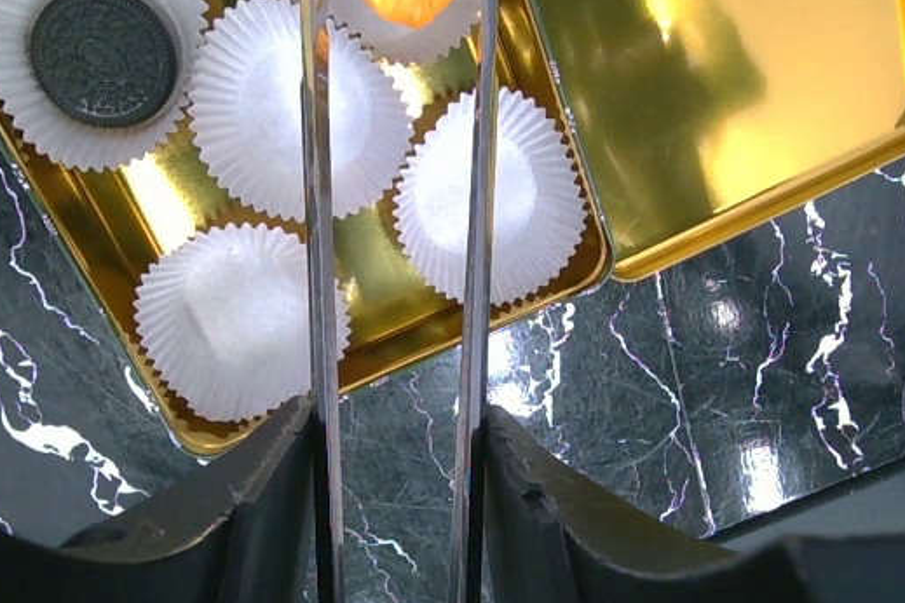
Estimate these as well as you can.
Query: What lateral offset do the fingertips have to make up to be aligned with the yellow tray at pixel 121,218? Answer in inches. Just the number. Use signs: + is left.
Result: 4.2
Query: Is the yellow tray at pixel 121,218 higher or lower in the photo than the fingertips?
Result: higher
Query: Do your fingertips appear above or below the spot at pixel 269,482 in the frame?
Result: above
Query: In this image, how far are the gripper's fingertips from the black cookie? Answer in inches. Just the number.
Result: 6.7
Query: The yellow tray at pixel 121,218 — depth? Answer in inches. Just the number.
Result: 9.9
